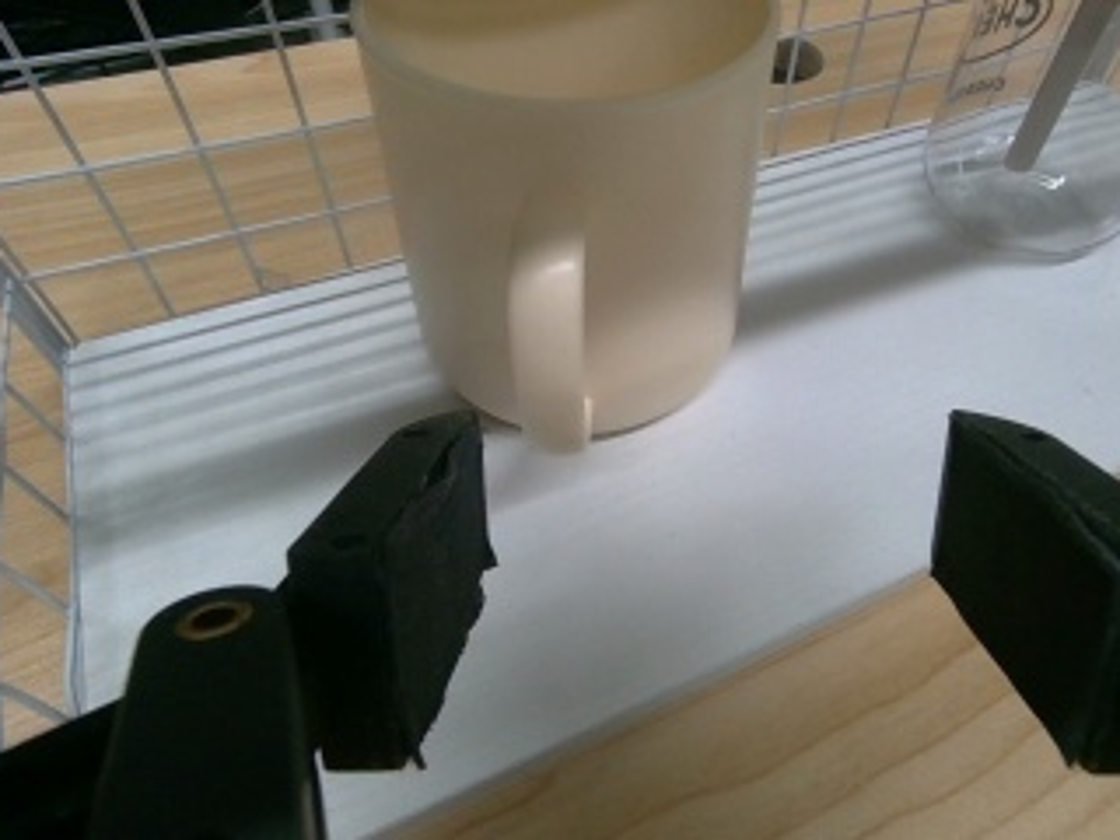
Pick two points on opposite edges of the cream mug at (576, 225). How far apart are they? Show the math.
True span ≈ 7.3 cm
Edge pixels: (400, 225), (747, 225)
Span in pixels = 747 − 400 = 347 px
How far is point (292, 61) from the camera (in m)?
0.329
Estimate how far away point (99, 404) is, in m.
0.194
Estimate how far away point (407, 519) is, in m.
0.074
